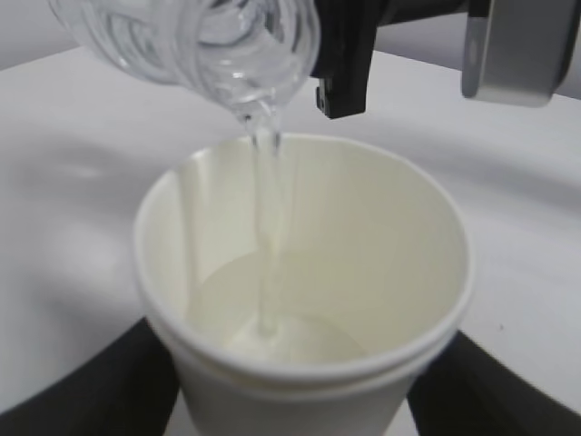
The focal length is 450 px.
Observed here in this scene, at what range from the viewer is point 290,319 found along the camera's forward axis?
0.16 m

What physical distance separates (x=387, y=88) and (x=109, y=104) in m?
0.29

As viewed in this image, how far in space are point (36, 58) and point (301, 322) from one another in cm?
43.5

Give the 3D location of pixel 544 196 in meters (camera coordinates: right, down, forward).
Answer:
(0.185, -0.005, 0.328)

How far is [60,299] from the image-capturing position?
7.84 inches

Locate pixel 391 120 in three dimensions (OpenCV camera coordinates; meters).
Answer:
(0.095, -0.077, 0.418)

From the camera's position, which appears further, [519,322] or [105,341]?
[519,322]

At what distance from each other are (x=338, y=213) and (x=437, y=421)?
5.7 centimetres

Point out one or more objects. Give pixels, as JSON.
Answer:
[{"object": "water", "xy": [266, 226]}]

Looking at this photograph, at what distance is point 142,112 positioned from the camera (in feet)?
1.21

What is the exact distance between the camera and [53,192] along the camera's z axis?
263 mm

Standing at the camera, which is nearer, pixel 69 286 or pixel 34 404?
pixel 34 404

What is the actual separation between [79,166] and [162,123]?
0.08 metres

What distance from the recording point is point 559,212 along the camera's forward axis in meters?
0.31

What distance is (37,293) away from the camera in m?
0.20

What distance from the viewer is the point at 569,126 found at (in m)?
0.46

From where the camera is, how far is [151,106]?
0.38 metres

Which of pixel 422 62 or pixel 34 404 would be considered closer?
pixel 34 404
